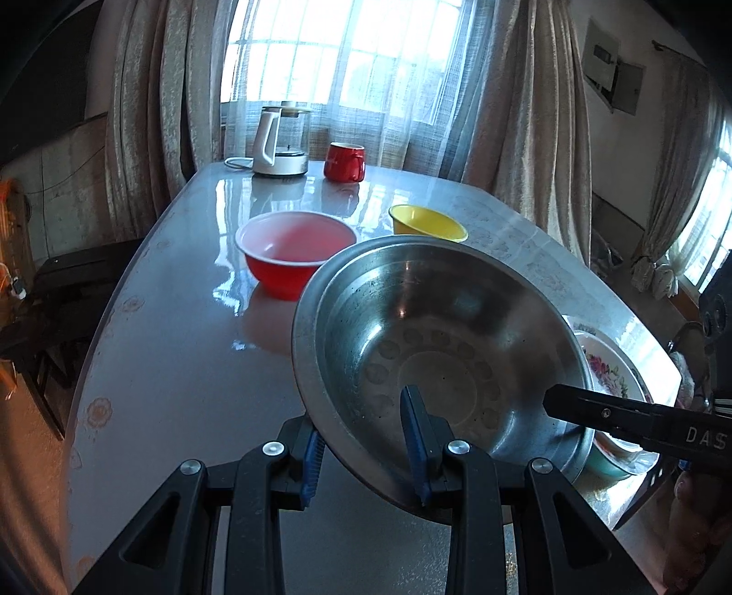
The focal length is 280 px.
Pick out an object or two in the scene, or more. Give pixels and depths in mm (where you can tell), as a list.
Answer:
- yellow bowl (428, 223): 416 mm
- red mug (345, 160): 537 mm
- white kettle (278, 141)
- large steel bowl (440, 339): 188 mm
- red bowl (295, 259)

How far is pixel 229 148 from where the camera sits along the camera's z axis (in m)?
0.78

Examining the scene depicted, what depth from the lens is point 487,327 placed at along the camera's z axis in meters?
0.19

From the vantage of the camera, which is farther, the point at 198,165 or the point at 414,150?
the point at 414,150

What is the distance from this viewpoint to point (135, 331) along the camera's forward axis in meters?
0.19

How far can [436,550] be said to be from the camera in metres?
0.12

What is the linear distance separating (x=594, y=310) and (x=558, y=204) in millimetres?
1052

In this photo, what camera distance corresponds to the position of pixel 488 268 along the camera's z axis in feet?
0.60

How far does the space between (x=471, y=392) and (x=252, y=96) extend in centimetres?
143.6

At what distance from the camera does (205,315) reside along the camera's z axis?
0.22 m

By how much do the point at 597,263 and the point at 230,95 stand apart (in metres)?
2.53

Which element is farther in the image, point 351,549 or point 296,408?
point 296,408

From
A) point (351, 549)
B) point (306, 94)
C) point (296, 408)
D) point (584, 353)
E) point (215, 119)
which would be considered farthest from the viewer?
point (306, 94)

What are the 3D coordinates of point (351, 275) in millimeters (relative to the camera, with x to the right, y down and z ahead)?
(-7, -24, 151)

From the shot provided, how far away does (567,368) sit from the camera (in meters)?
0.14

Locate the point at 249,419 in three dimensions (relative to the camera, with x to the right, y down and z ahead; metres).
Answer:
(-0.073, 0.064, 0.162)

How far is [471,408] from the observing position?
16.3 centimetres
